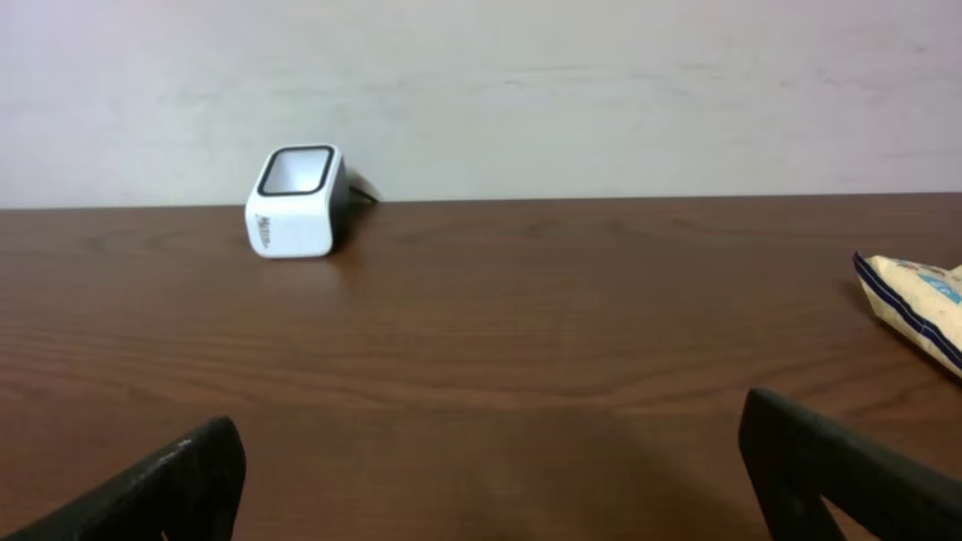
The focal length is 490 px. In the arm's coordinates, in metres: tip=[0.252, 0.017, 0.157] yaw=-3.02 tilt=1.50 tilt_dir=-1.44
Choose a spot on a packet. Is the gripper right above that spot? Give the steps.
Packet: at (910, 287)
Going straight down, the gripper lands: below the picture
Error right in the picture ~ 0.290 m
Error up in the picture ~ 0.219 m
Picture right, in the arm's axes = (cos(yaw), sin(yaw)) = (cos(-3.02), sin(-3.02)) = (-0.993, -0.121)
Picture up, in the arm's axes = (-sin(yaw), cos(yaw)) = (0.121, -0.993)
Move = error right * picture right + error up * picture up = 0.290 * (-0.993, -0.121) + 0.219 * (0.121, -0.993) = (-0.261, -0.253) m
New position = tip + move = (0.252, 0.017) + (-0.261, -0.253) = (-0.009, -0.236) m
Distance to move = sqrt((-0.261)**2 + (-0.253)**2) = 0.363 m
Lined up (within 0.02 m)? 0.363 >= 0.02, so no
